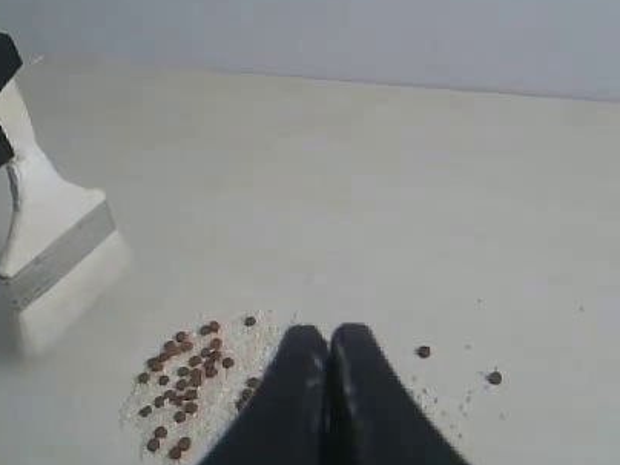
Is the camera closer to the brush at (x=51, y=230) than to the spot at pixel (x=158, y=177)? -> yes
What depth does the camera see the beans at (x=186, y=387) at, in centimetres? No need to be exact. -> Maybe 53cm.
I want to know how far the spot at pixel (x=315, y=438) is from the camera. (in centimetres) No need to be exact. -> I'd say 9cm.
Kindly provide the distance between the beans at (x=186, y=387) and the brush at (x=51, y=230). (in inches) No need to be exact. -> I get 5in.
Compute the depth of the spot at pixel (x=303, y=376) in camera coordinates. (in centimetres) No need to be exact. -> Maybe 10cm.
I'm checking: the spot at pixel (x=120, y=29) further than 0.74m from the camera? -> yes
